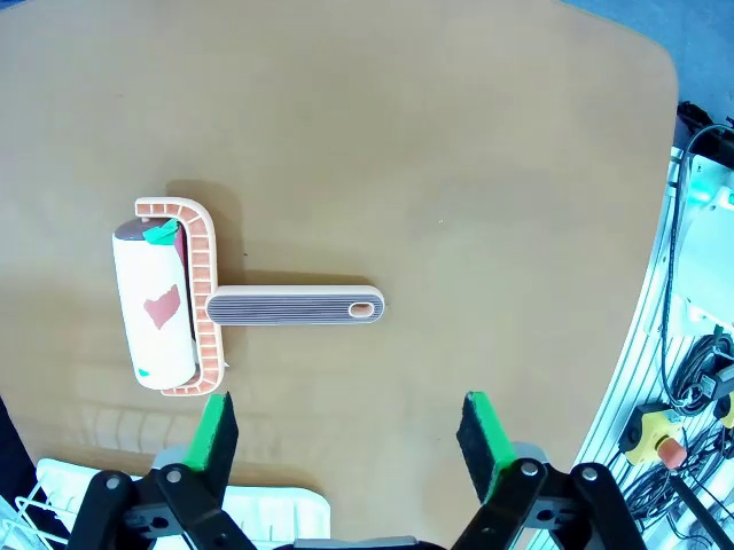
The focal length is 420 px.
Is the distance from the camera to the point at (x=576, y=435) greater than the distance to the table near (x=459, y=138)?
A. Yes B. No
A
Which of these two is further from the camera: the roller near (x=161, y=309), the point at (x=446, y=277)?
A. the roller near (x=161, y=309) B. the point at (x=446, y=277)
B
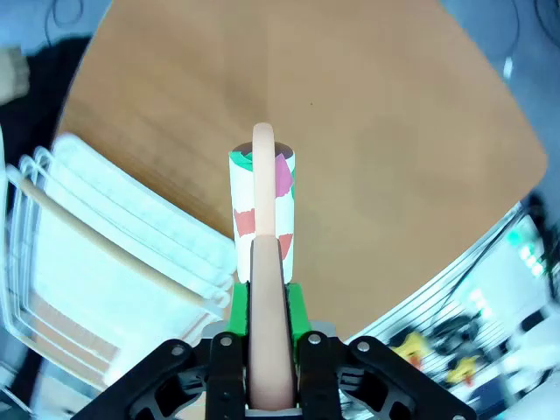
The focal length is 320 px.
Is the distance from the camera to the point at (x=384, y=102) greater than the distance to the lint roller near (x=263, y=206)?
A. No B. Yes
B
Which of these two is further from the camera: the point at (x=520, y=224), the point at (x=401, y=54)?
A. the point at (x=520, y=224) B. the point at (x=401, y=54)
A
